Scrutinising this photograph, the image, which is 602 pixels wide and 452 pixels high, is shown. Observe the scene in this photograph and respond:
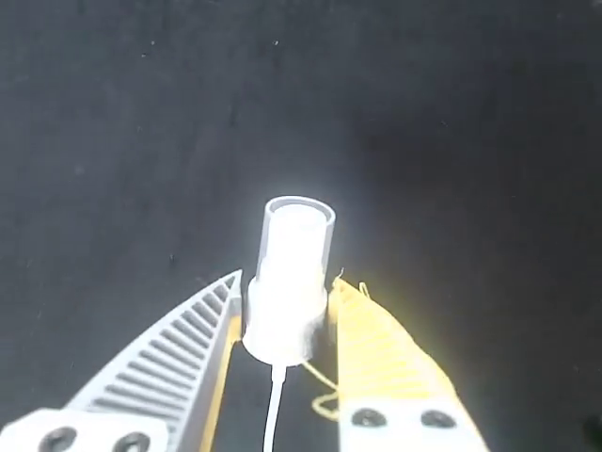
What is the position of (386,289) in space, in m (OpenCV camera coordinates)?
(0.049, 0.035, 0.218)

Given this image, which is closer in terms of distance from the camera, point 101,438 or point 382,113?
point 101,438

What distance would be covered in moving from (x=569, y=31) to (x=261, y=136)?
13.2 cm

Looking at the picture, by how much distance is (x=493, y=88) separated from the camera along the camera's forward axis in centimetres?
18.0

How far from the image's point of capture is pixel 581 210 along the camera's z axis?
0.659 feet

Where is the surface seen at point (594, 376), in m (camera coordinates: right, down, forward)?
(0.171, 0.087, 0.239)

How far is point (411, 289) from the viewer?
21.8cm

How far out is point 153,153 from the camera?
19.6cm

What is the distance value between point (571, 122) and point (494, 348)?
121mm

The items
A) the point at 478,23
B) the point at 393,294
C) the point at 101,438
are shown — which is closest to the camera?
the point at 101,438

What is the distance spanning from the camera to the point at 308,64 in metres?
0.180

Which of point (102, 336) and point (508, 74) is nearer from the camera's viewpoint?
point (508, 74)

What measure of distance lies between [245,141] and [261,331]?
0.097 meters

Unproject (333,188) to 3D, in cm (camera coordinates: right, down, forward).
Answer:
(2.0, -1.5, 20.0)

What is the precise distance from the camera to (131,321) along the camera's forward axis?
0.231 m

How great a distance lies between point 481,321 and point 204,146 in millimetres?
166

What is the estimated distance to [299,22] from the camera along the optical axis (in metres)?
0.173

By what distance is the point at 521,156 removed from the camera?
0.191m

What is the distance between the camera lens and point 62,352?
24.0 cm

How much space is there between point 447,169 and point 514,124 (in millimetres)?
33

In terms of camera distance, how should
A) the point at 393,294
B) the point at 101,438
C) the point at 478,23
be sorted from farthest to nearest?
the point at 393,294
the point at 478,23
the point at 101,438

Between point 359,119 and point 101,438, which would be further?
point 359,119

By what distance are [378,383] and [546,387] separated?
0.209 m
